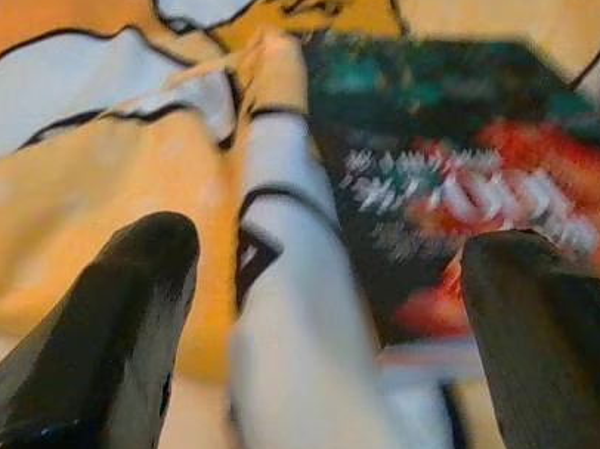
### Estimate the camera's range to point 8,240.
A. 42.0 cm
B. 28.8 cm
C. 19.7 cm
C. 19.7 cm

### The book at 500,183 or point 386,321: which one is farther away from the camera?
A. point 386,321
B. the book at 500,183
B. the book at 500,183

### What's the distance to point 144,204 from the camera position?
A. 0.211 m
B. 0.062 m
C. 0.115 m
A. 0.211 m

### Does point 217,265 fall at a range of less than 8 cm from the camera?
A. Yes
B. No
B. No

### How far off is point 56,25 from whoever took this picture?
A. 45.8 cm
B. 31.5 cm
B. 31.5 cm

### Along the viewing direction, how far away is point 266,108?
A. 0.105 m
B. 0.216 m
B. 0.216 m

